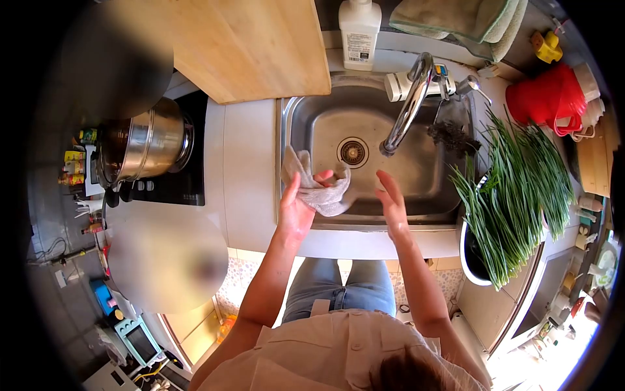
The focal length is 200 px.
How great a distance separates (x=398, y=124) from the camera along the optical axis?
244 millimetres

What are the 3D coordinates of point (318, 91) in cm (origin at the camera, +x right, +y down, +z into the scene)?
(-0.8, -25.3, 44.2)

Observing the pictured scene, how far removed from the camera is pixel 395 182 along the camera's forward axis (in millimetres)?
391

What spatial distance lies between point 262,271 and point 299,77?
16.12 inches

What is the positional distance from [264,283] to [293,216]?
13.0cm

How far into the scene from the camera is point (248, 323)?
10.72 inches

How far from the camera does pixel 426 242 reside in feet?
1.611

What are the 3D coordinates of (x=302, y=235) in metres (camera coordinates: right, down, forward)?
(-0.034, 0.071, 0.350)

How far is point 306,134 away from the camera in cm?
65.0

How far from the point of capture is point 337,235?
186.7cm

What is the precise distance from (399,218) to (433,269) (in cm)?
119.9

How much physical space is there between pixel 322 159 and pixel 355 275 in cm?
41.3

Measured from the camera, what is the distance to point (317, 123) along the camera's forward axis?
64.7 cm

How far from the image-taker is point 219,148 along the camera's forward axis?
1.760 feet

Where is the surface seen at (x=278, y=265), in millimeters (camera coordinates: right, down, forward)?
(-74, 121, 323)

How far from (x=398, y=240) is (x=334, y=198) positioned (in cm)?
14.6

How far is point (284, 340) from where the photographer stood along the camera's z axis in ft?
0.604
